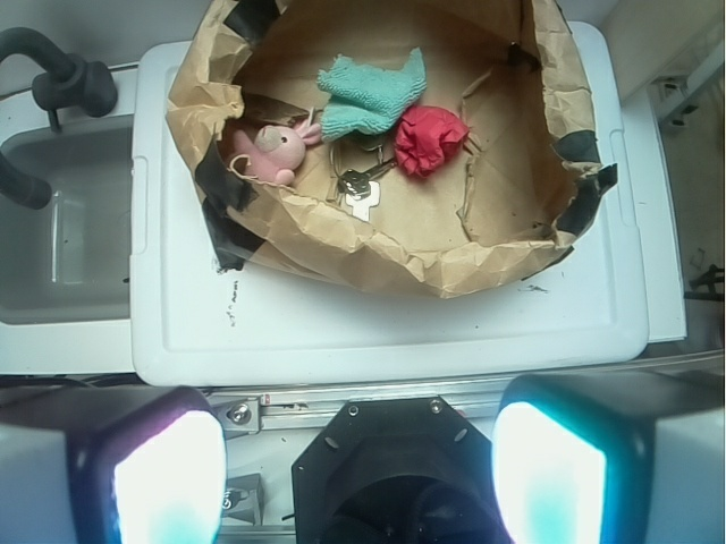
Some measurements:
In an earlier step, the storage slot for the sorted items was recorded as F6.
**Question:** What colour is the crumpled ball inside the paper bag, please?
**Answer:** The crumpled ball is red.

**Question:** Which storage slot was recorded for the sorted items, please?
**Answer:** Slot F6

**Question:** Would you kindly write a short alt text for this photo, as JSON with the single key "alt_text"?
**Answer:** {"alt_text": "An open paper bag with a soft toy, a cloth, keys and a crumpled ball inside, next to a sink."}

**Question:** I want to know how far point (278, 470) is from the blue cloth at (372, 94). Measure in cm.
**Answer:** The vector from point (278, 470) to the blue cloth at (372, 94) has a length of 29 centimeters.

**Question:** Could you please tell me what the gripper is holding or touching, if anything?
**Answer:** The gripper does not appear to be holding or touching anything.

